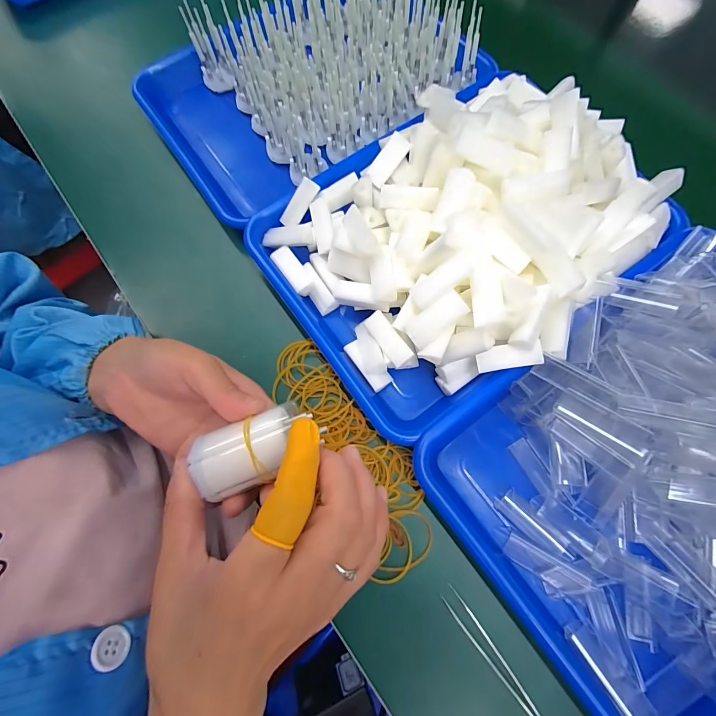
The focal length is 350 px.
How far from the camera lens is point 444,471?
27.4 cm

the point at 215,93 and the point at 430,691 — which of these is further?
the point at 215,93

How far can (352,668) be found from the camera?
1.369 feet

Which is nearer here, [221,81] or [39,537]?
[39,537]

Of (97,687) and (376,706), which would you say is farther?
(376,706)

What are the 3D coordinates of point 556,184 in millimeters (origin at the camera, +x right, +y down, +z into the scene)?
(144, -126, 257)

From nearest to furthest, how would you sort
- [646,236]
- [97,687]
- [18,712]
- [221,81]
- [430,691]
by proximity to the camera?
1. [18,712]
2. [97,687]
3. [430,691]
4. [646,236]
5. [221,81]

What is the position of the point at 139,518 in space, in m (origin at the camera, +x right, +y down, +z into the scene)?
(-0.153, 0.112, 0.246)

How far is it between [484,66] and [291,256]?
306 mm

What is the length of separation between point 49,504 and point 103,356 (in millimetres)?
98

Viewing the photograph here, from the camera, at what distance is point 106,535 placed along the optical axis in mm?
224

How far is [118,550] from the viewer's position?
22.5cm

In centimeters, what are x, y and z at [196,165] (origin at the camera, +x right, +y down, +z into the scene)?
(-16.5, -19.7, 36.0)

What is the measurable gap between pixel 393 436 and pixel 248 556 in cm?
14.0

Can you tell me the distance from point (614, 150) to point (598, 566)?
1.062ft

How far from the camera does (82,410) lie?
0.246m

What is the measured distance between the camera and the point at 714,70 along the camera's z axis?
110.5cm

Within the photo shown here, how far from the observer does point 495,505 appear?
0.268m

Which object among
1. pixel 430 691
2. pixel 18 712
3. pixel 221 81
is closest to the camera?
pixel 18 712

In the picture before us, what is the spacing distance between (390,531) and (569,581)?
0.125 m

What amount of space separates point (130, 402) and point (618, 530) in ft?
1.127

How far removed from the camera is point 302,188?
0.314m

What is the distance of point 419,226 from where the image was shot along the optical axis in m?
0.272
